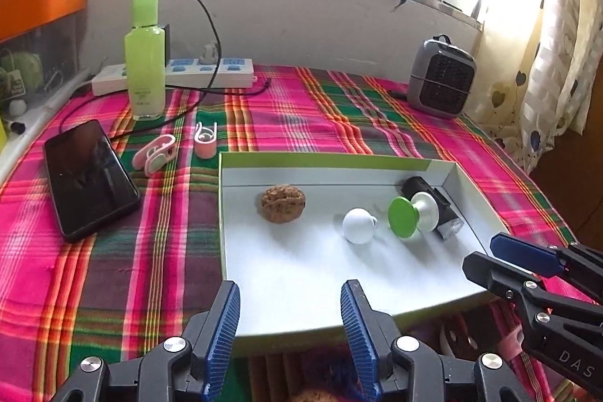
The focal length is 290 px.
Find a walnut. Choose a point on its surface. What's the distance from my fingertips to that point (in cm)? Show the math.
Where the fingertips would meet: at (289, 289), depth ≈ 13.1 cm
Walnut: at (283, 202), depth ≈ 20.8 cm
Ahead = object depth - fingertip depth = 20.8 - 13.1 = 7.7 cm
Right of the fingertips ≈ -0.4 cm
Down from the fingertips ≈ -4.3 cm
Distance = √(ahead² + right² + down²) = √(7.7² + (-0.4)² + (-4.3)²) = 8.8 cm
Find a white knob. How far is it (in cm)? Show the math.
Pixel: (359, 225)
Opposite edges: (343, 218), (374, 234)
Apparent span = √((374 - 343)² + (234 - 218)²) = 35 px
Physical span ≈ 2.6 cm
Distance from the camera = focal length · physical span / apparent span = 290 · 2.6 / 35 = 21.5 cm
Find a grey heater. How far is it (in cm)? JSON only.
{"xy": [441, 84], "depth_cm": 40.7}
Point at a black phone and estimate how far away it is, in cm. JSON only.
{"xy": [89, 176], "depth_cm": 21.5}
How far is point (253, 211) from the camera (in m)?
0.228
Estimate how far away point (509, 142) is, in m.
0.626
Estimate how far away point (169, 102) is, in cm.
34.9
